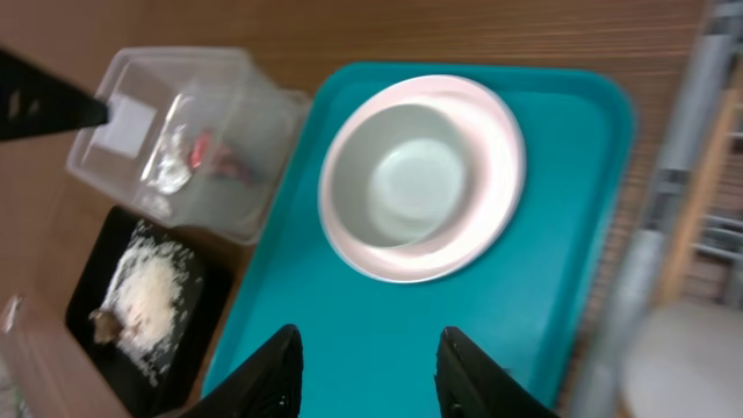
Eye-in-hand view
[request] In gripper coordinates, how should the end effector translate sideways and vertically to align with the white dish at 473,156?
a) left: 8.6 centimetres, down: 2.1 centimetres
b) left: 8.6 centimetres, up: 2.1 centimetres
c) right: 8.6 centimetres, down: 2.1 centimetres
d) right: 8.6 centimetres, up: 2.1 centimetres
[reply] c
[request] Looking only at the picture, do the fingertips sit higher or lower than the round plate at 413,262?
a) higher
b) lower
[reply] b
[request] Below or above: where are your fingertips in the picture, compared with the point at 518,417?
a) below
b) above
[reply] b
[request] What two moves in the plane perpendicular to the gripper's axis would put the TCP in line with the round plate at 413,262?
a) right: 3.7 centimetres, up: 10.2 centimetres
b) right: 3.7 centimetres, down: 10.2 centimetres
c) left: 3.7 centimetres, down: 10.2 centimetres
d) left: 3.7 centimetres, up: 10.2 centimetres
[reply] b
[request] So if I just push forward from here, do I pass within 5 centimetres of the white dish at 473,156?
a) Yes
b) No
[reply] b
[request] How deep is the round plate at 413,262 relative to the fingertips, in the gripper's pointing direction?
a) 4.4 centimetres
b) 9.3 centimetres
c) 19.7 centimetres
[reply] c
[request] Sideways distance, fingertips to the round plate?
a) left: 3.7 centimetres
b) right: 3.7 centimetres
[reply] b
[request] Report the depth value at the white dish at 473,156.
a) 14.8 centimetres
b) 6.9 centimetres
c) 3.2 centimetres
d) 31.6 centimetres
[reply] d
